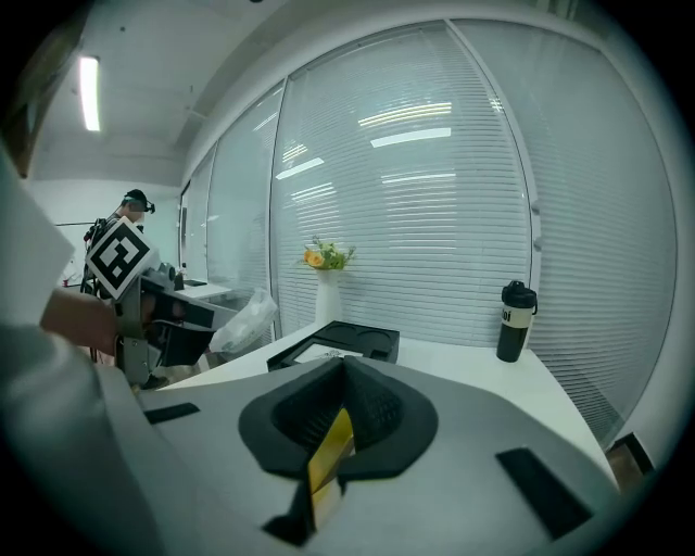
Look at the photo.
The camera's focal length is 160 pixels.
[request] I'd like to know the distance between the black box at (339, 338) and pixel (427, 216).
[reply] 445 mm.
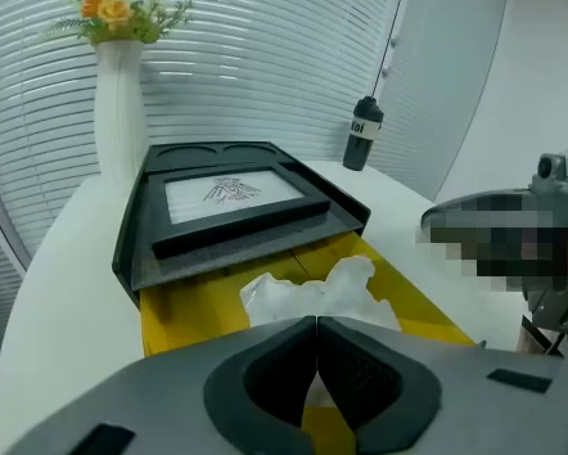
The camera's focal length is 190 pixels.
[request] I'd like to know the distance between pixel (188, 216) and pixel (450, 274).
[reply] 331 mm.
